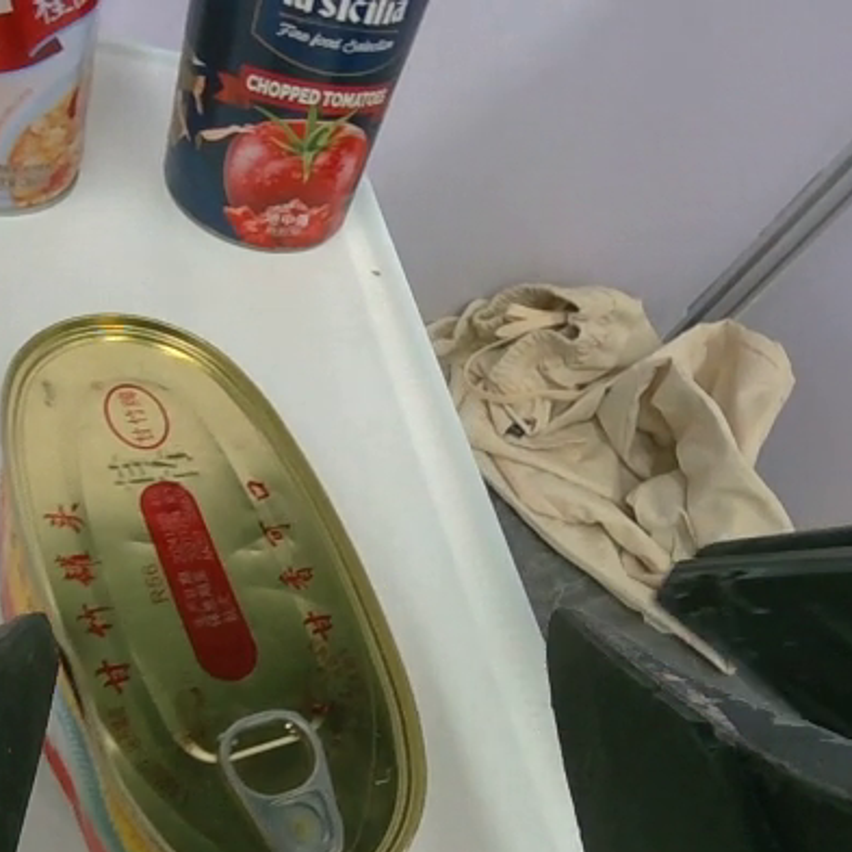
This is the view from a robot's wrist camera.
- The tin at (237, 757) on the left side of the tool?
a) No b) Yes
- b) Yes
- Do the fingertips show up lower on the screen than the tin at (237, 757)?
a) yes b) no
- b) no
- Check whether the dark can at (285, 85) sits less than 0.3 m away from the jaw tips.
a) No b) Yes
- b) Yes
